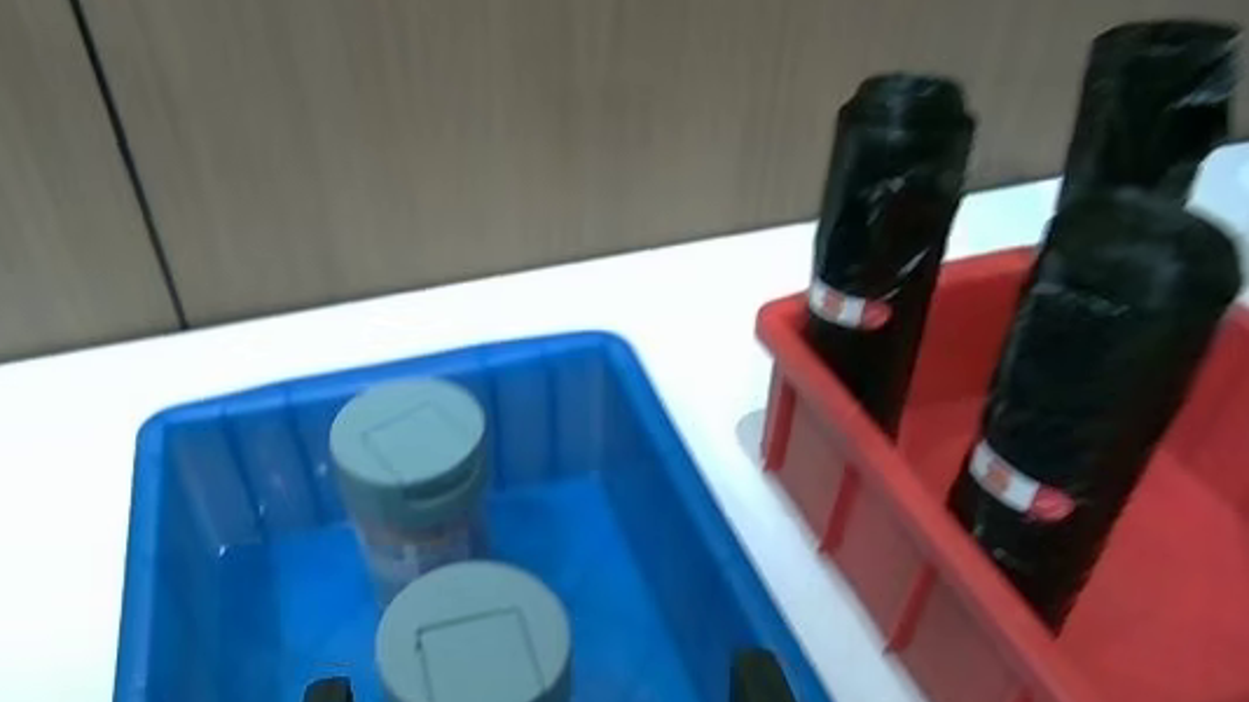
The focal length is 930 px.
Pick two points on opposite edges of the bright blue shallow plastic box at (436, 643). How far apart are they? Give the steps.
Physical size ≈ 17.1 cm
Edges: (117, 679), (773, 606)
Size in the image = sqrt((773 - 117)^2 + (679 - 606)^2) = 660 px
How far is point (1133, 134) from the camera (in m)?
0.298
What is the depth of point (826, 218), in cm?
30.2
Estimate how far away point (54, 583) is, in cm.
35.5
